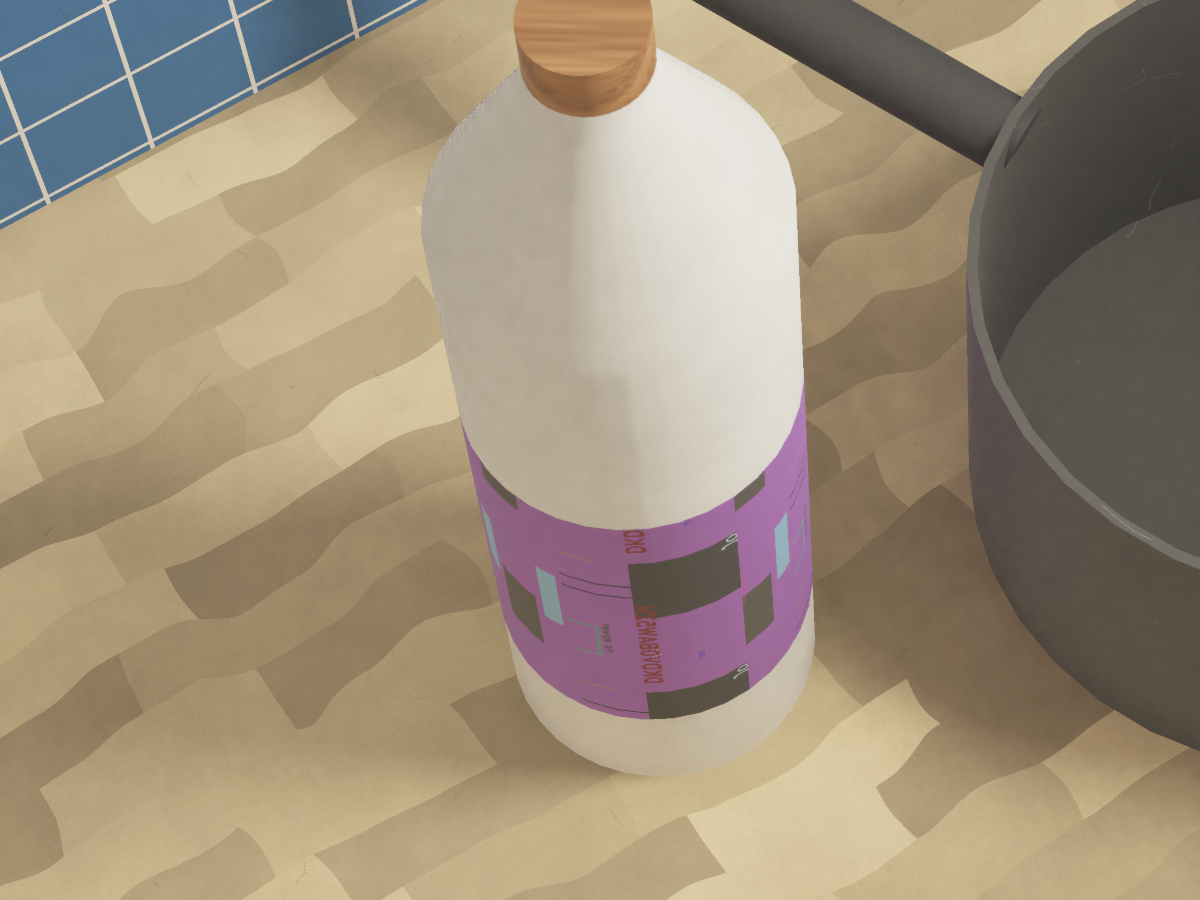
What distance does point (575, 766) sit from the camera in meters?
1.030

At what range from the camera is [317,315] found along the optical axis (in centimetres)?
110.7

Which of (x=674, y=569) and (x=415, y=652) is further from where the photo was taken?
(x=415, y=652)

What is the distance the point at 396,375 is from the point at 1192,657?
26.7 centimetres

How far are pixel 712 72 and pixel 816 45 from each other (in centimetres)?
14.5

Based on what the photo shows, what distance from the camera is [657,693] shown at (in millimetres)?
976

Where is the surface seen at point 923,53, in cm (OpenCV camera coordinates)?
(8.9, -10.9, 99.3)

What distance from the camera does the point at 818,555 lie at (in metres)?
1.056

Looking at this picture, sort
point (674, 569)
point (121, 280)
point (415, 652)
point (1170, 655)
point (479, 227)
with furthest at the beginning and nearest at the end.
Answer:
point (121, 280) → point (415, 652) → point (1170, 655) → point (674, 569) → point (479, 227)

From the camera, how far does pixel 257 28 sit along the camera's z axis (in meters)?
1.121

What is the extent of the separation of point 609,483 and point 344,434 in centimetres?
23.2

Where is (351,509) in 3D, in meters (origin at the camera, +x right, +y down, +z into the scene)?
(-0.074, 0.018, 1.074)

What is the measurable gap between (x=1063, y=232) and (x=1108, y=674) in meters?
0.142

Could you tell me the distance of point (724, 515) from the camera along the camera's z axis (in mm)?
898

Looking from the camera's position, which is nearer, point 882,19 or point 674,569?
point 674,569

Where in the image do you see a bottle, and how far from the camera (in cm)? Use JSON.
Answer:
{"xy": [631, 388], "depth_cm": 82.8}

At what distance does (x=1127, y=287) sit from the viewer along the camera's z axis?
108.6cm

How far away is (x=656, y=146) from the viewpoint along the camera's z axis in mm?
794
